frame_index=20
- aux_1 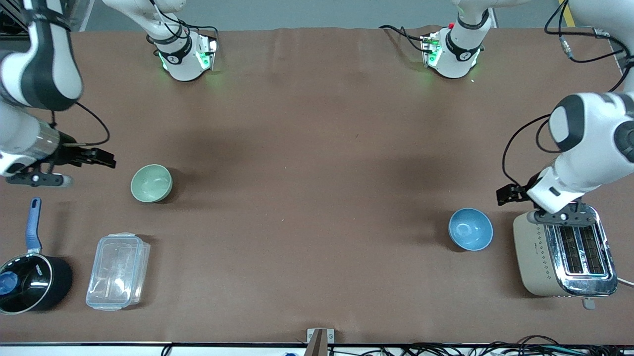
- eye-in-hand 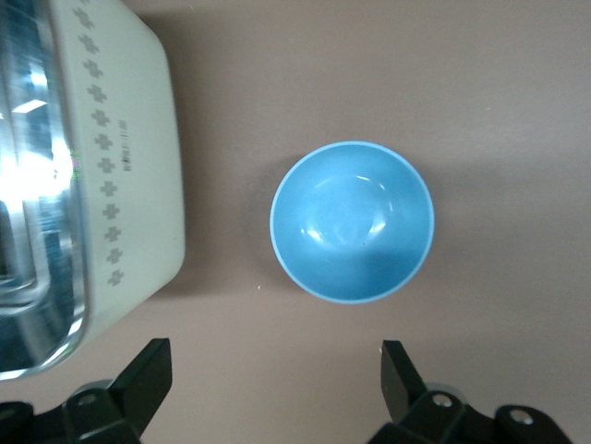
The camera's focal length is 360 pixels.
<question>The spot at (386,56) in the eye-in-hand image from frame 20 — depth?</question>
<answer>32.6 cm</answer>
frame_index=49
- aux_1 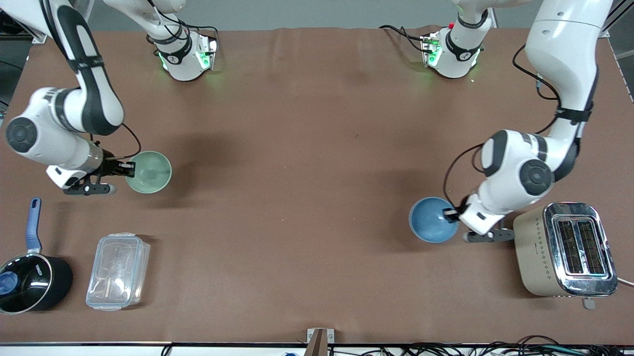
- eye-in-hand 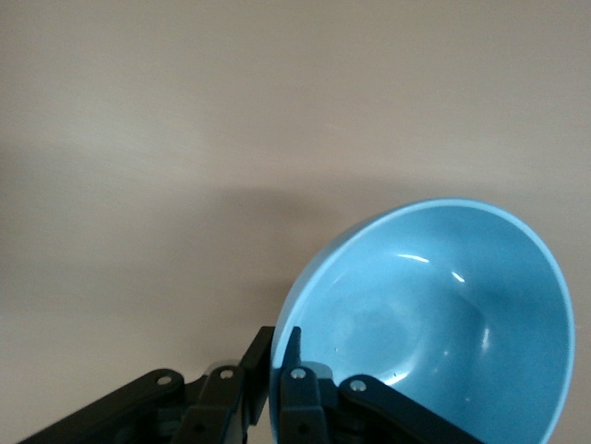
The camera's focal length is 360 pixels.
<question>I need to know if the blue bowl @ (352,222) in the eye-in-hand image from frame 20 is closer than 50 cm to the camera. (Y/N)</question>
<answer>Y</answer>
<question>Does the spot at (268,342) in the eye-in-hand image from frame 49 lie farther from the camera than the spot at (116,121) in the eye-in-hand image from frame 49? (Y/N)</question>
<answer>N</answer>
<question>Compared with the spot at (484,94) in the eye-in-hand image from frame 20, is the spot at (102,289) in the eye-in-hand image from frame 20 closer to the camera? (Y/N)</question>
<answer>Y</answer>
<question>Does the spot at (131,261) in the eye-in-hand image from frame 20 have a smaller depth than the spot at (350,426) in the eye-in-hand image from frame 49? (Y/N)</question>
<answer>N</answer>
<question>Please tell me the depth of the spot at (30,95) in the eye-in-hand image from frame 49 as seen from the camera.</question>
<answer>22.0 cm</answer>
